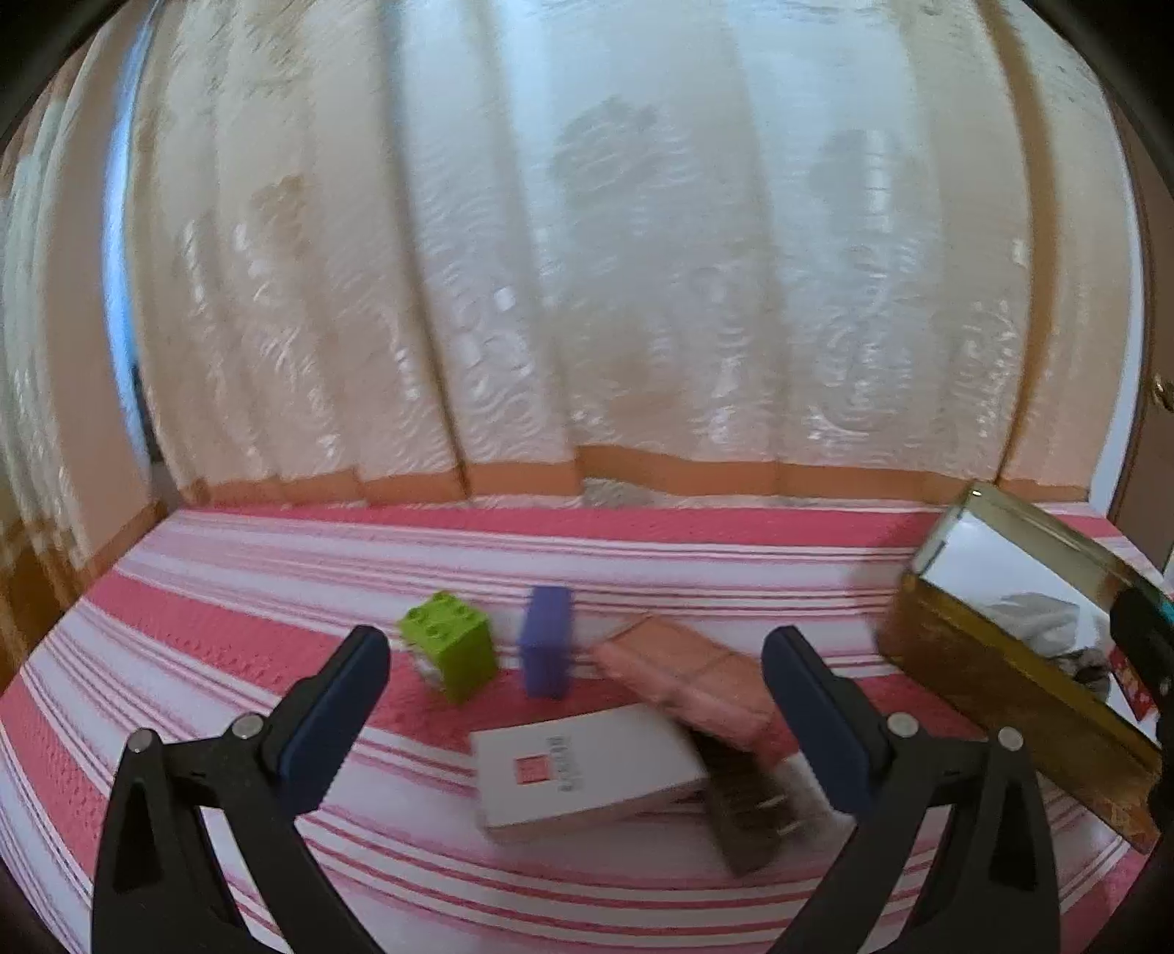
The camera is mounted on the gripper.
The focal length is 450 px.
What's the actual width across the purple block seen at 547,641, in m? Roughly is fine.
0.02 metres.

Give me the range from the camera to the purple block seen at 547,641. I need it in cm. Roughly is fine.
18 centimetres.

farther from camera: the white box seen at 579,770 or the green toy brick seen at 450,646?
The green toy brick.

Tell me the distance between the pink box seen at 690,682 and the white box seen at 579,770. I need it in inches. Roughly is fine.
2 inches.

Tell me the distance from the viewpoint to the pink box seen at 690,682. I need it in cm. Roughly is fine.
15 centimetres.

